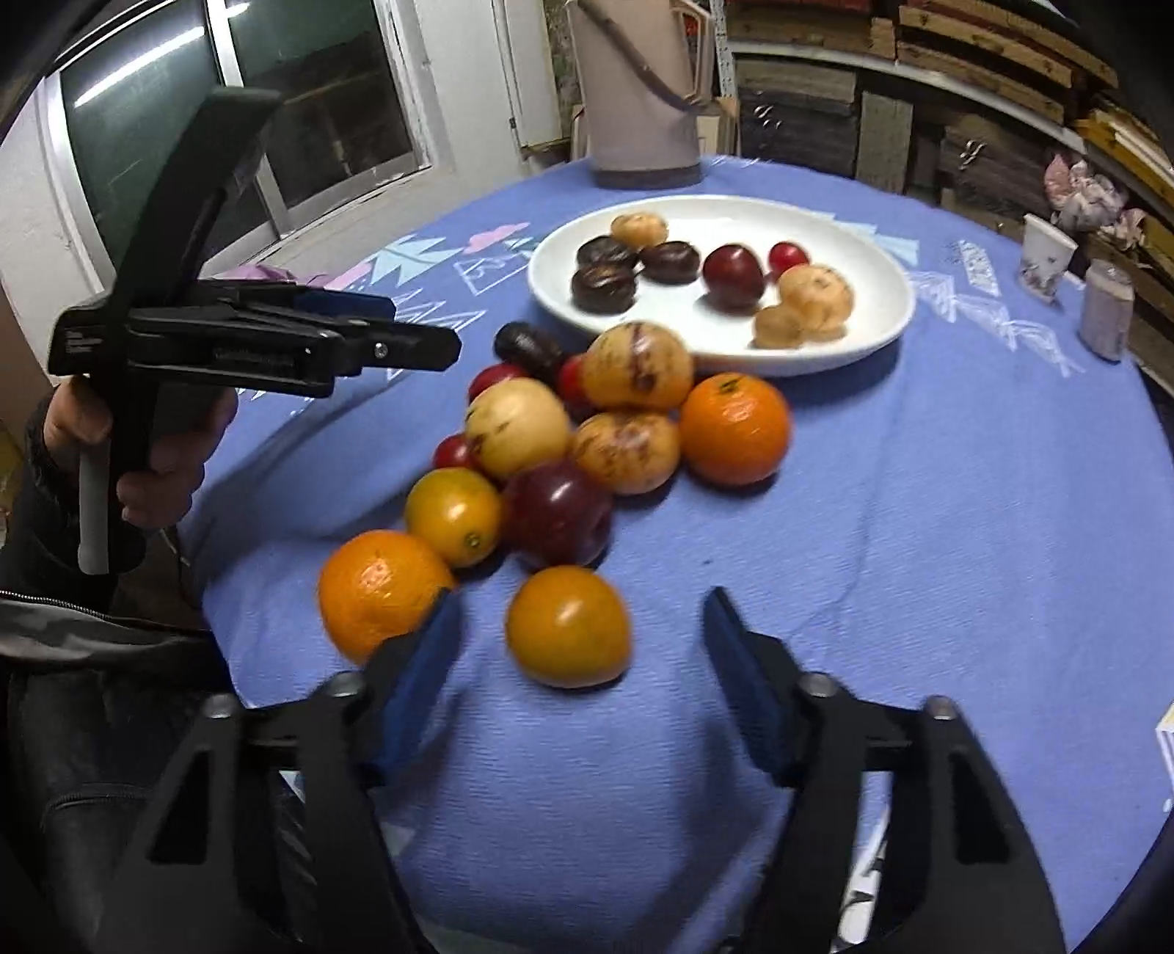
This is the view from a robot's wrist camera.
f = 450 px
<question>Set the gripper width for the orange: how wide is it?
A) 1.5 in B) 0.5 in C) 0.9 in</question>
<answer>A) 1.5 in</answer>
